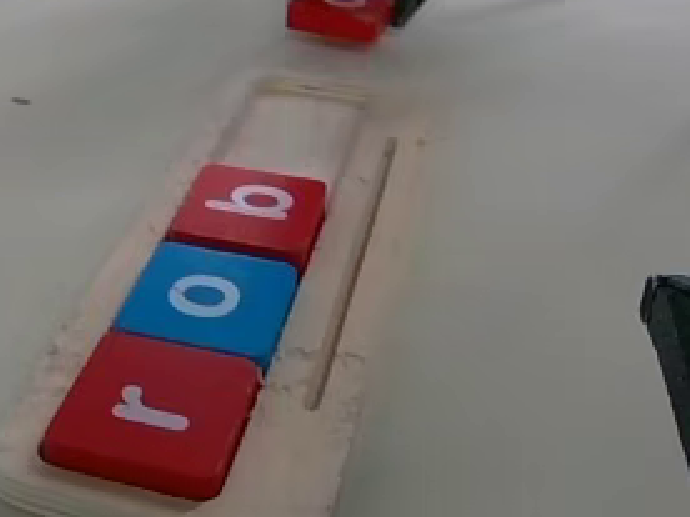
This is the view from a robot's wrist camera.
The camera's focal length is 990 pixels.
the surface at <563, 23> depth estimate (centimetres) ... 35.4
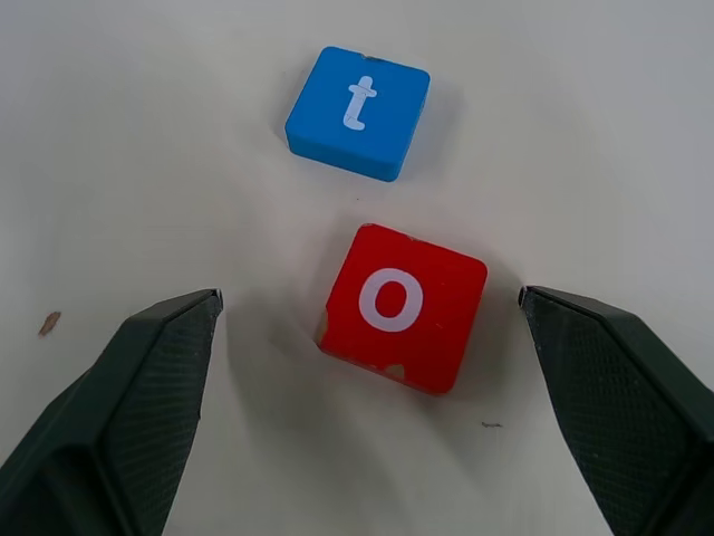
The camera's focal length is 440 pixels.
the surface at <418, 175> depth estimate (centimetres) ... 12.1
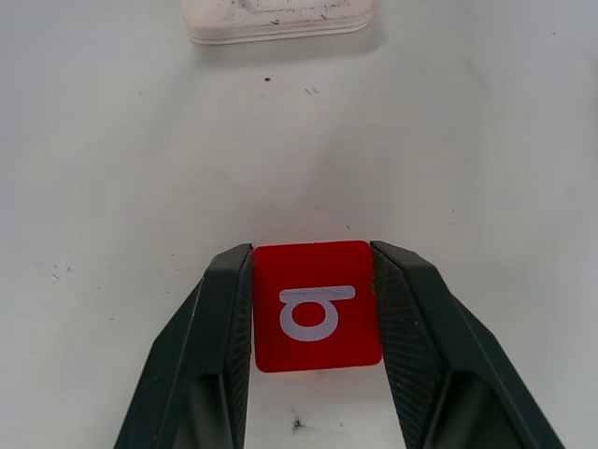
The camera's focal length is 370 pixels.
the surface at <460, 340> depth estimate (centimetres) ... 6.2
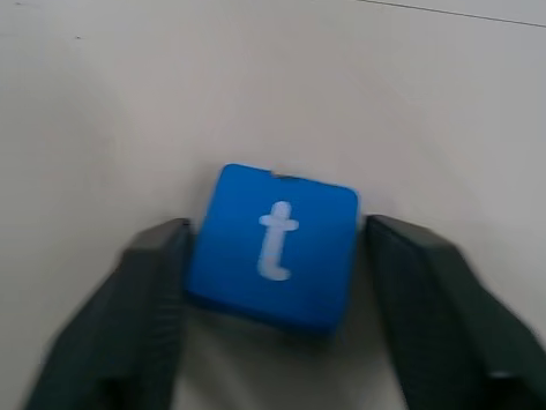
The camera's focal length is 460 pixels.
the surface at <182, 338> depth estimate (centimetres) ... 9.1
